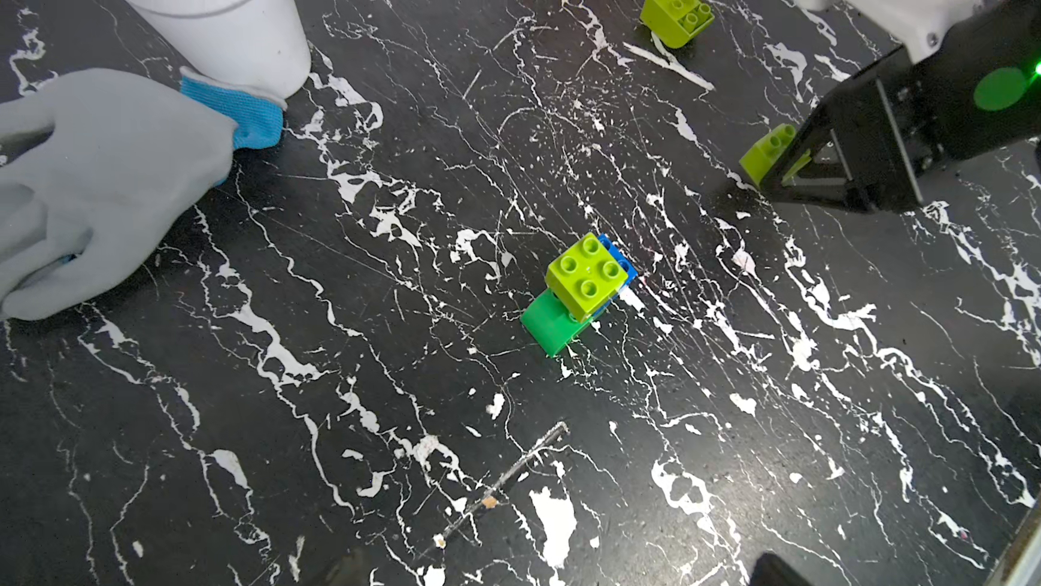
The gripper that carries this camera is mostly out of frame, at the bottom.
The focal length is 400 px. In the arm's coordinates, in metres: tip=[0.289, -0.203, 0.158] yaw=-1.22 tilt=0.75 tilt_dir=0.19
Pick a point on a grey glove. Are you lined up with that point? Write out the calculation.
Grey glove: at (94, 195)
Where the gripper would land if it went straight down: (523, 514)
Gap right in the picture ≈ -0.236 m
Gap up in the picture ≈ 0.160 m
Picture right, in the arm's axes = (cos(yaw), sin(yaw)) = (cos(-1.22), sin(-1.22)) = (0.344, -0.939)
Picture up, in the arm's axes = (-sin(yaw), cos(yaw)) = (0.939, 0.344)
Move = gap right × picture right + gap up × picture up = -0.236 × (0.344, -0.939) + 0.160 × (0.939, 0.344) = (0.069, 0.277) m
Target = tip + move = (0.289, -0.203) + (0.069, 0.277) = (0.358, 0.074) m
Length of the move = √(0.069² + 0.277²) = 0.285 m
Lined up (within 0.02 m)? 0.285 ≥ 0.02, so no
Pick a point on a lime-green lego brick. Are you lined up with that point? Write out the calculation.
Lime-green lego brick: at (585, 274)
Where the gripper would land if it went straight down: (523, 514)
Gap right in the picture ≈ 0.027 m
Gap up in the picture ≈ 0.116 m
Picture right, in the arm's axes = (cos(yaw), sin(yaw)) = (cos(-1.22), sin(-1.22)) = (0.344, -0.939)
Picture up, in the arm's axes = (-sin(yaw), cos(yaw)) = (0.939, 0.344)
Move = gap right × picture right + gap up × picture up = 0.027 × (0.344, -0.939) + 0.116 × (0.939, 0.344) = (0.118, 0.015) m
Target = tip + move = (0.289, -0.203) + (0.118, 0.015) = (0.407, -0.188) m
Length of the move = √(0.118² + 0.015²) = 0.119 m
Lined up (within 0.02 m)? 0.119 ≥ 0.02, so no
